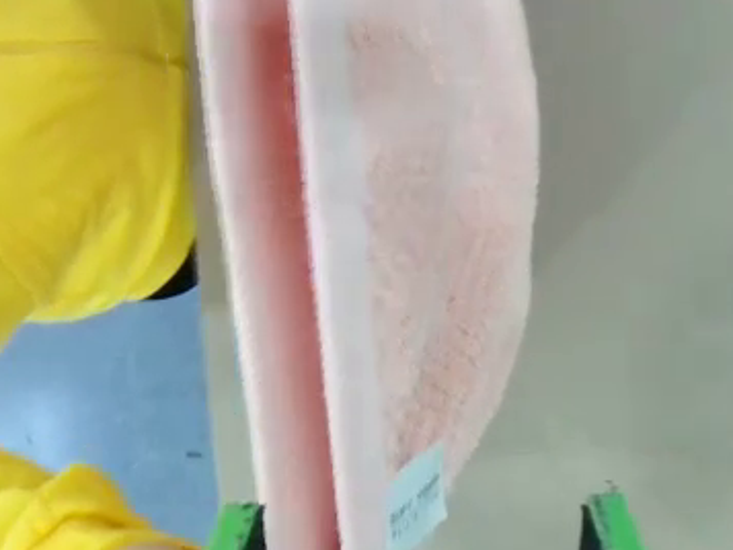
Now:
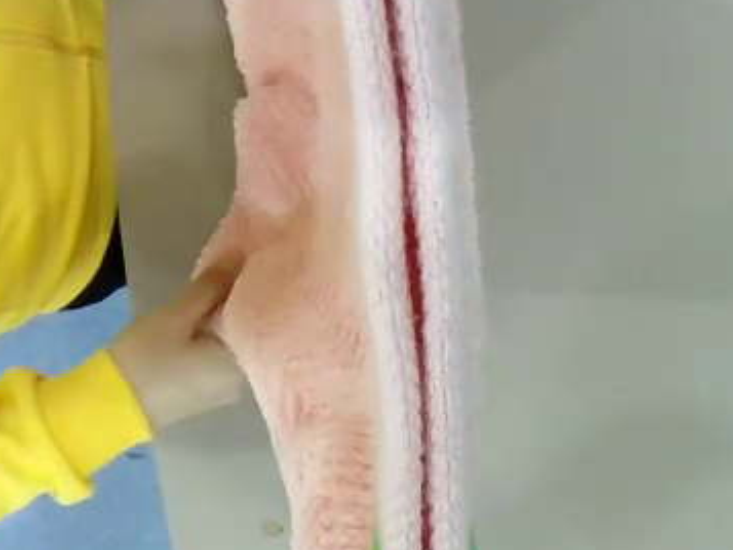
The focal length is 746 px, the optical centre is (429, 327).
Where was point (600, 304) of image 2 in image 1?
[619, 317]
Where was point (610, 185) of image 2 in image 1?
[632, 209]
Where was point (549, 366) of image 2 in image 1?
[570, 371]
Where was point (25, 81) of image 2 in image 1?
[115, 89]
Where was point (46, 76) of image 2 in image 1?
[134, 87]
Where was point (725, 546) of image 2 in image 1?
out of view
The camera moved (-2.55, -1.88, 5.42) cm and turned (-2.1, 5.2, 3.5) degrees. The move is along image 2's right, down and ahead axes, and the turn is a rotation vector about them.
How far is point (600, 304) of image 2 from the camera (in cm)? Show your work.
Match in image 1: (619, 317)
Lens distortion: small
With the camera's turn undone = (619, 317) rotated by (2.1, -5.2, -3.5) degrees = (547, 281)
Disparity in x = 547 - 600 = -53 px
Pixels from centre = 547 - 429 = 118 px
Depth = (focal length * move right - pixels from centre * move ahead) / disparity = (746 * (-2.55) - 118 * 5.42) / (-53) = (-1902.3 - 639.56) / (-53) = -2541.86 / (-53) = 48.0 cm
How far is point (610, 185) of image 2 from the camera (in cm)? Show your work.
Match in image 1: (632, 209)
Lens distortion: small
With the camera's turn undone = (632, 209) rotated by (2.1, -5.2, -3.5) degrees = (554, 173)
Disparity in x = 554 - 610 = -56 px
Pixels from centre = 554 - 429 = 125 px
Depth = (focal length * move right - pixels from centre * move ahead) / disparity = (746 * (-2.55) - 125 * 5.42) / (-56) = (-1902.3 - 677.5) / (-56) = -2579.8 / (-56) = 46.1 cm
